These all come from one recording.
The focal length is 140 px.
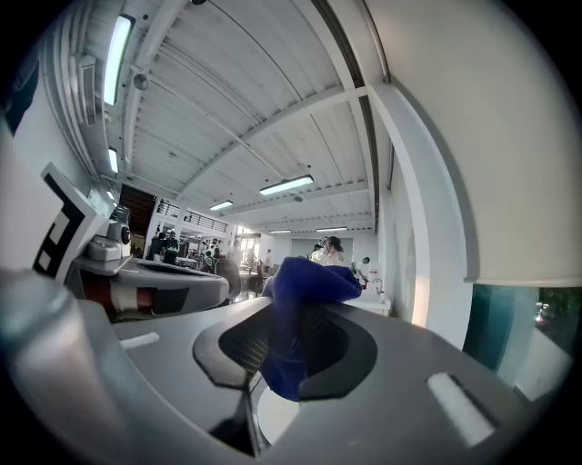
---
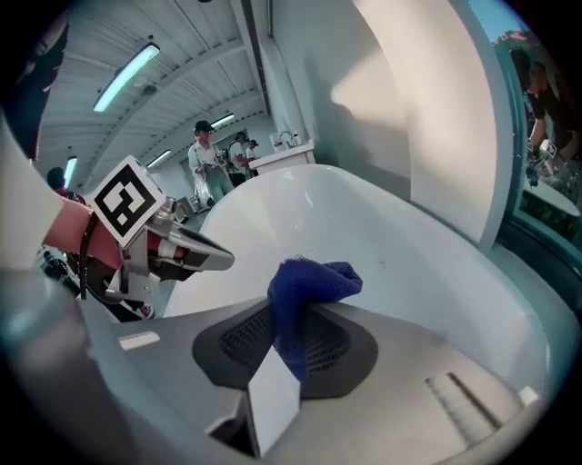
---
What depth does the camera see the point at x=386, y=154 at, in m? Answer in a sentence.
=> From where the picture was taken, the point at x=386, y=154 is about 0.50 m away.
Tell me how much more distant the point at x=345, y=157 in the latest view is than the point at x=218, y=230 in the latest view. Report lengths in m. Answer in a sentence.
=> The difference in camera distance, the point at x=345, y=157 in the latest view minus the point at x=218, y=230 in the latest view, is 0.26 m.
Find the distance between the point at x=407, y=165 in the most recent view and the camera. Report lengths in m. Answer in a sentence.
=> The depth at the point at x=407, y=165 in the most recent view is 0.41 m.
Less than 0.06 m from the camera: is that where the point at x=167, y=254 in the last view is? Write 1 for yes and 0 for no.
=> 0
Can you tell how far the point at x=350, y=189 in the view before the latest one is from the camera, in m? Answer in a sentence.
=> The estimated depth of the point at x=350, y=189 in the view before the latest one from the camera is 2.76 m.
